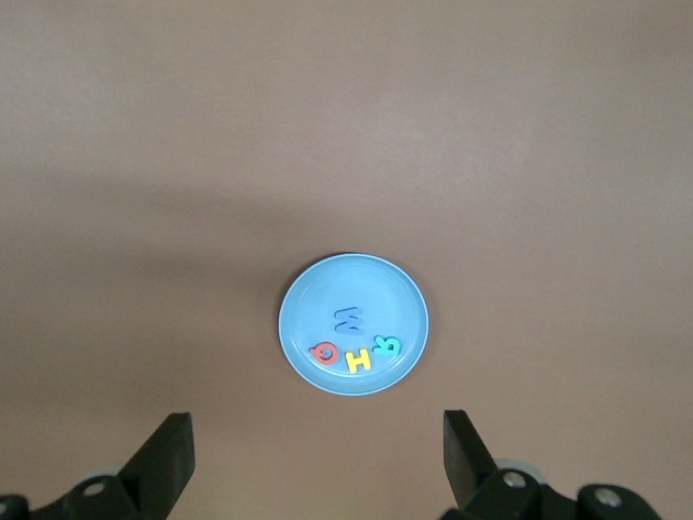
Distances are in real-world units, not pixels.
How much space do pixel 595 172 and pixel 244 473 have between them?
2.129 feet

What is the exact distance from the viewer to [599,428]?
0.622 m

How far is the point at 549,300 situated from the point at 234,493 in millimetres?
541

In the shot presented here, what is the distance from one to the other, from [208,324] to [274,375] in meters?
0.116

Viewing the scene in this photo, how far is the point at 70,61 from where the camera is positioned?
0.510 metres

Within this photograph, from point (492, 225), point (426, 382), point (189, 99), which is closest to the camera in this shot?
point (189, 99)

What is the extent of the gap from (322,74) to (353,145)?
0.093 m

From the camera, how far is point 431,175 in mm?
545

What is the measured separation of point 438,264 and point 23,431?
2.100ft

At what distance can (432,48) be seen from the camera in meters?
0.515

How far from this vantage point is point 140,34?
50.6cm

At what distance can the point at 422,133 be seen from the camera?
534mm

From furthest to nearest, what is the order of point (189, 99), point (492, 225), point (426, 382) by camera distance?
point (426, 382)
point (492, 225)
point (189, 99)

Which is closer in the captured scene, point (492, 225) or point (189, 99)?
point (189, 99)

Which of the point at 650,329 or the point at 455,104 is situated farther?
the point at 650,329

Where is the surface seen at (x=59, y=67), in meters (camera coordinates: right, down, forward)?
(-0.347, -0.233, 0.511)

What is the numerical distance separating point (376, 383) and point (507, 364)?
0.624 ft

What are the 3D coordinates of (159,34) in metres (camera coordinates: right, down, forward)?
(-0.224, -0.270, 0.506)

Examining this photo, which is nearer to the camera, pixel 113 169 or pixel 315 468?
pixel 113 169

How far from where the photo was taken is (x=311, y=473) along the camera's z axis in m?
0.631

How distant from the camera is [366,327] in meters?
0.581

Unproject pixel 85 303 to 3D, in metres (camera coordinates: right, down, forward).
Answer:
(-0.354, 0.060, 0.571)

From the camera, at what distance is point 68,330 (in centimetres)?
57.8
